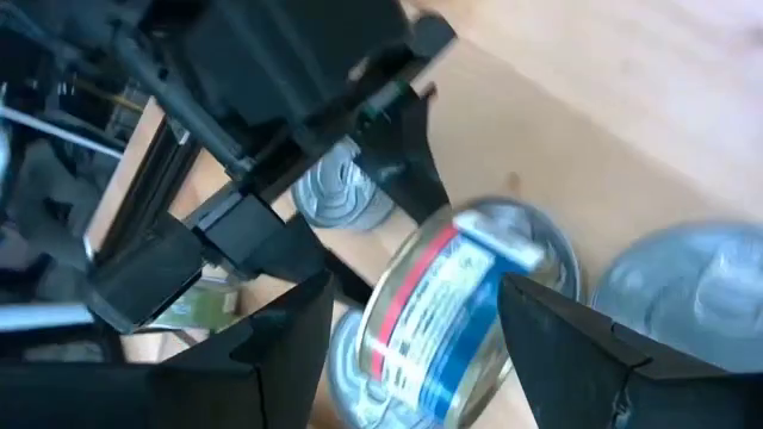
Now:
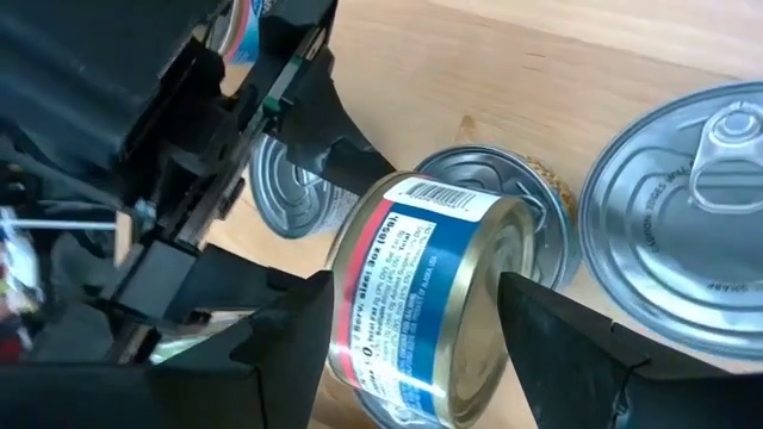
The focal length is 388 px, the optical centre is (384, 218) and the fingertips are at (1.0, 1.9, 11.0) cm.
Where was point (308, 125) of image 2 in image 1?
[394, 141]
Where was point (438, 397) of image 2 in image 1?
[453, 406]
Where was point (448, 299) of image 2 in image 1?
[490, 328]
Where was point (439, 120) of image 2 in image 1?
[487, 168]
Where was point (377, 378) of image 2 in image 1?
[402, 376]
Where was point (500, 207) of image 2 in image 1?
[545, 261]
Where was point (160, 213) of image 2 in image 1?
[256, 172]
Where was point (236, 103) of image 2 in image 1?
[355, 104]
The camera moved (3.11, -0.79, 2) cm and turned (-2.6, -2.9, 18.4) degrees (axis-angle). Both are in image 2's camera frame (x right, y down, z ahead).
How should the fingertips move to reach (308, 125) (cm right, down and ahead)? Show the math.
Match in image 1: (394, 141)
Lens distortion: small
Without the rotation = (394, 141) rotated by (2.6, 2.9, -18.4) degrees = (386, 120)
Disparity in x = 386 - 308 = 78 px
Pixels from centre = 386 - 384 = 2 px
Depth = (focal length × move right - pixels from centre × move ahead) / disparity = (388 × 3.11 - 2 × 2) / 78 = (1206.68 - 4) / 78 = 1202.68 / 78 = 15.4 cm
Right of the camera = (x - centre x) × depth / focal length = (308 - 384) × 15.4 / 388 = -3.0 cm
Down from the camera = (y - centre y) × depth / focal length = (125 - 218) × 15.4 / 388 = -3.7 cm
Offset = (right, down, depth) - fingertips = (-3.0, -3.7, 15.4) - (1.0, 1.9, 11.0) = (-4.0, -5.6, 4.4) cm
Between the fingers? no
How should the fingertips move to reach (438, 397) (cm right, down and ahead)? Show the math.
Match in image 1: (453, 406)
Lens distortion: small
Without the rotation = (453, 406) rotated by (2.6, 2.9, -18.4) degrees = (525, 353)
Disparity in x = 525 - 438 = 87 px
Pixels from centre = 525 - 384 = 141 px
Depth = (focal length × move right - pixels from centre × move ahead) / disparity = (388 × 3.11 - 141 × 2) / 87 = (1206.68 - 282) / 87 = 924.68 / 87 = 10.6 cm
Right of the camera = (x - centre x) × depth / focal length = (438 - 384) × 10.6 / 388 = 1.5 cm
Down from the camera = (y - centre y) × depth / focal length = (397 - 218) × 10.6 / 388 = 4.9 cm
Offset = (right, down, depth) - fingertips = (1.5, 4.9, 10.6) - (1.0, 1.9, 11.0) = (0.5, 3.0, -0.4) cm
Between the fingers? no
